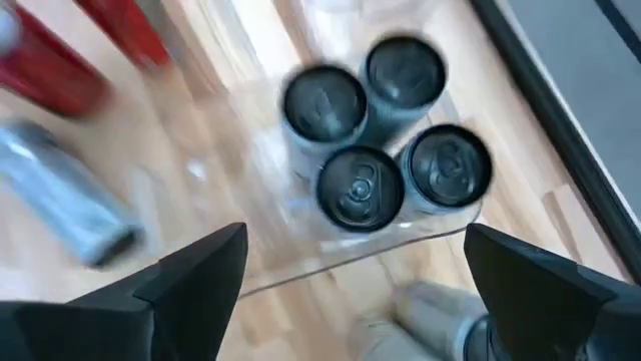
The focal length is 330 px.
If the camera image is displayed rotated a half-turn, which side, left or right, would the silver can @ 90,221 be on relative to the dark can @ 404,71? Right
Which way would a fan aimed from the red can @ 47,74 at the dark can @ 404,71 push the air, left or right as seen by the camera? Right
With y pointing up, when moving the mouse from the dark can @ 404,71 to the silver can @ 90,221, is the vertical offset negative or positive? Negative
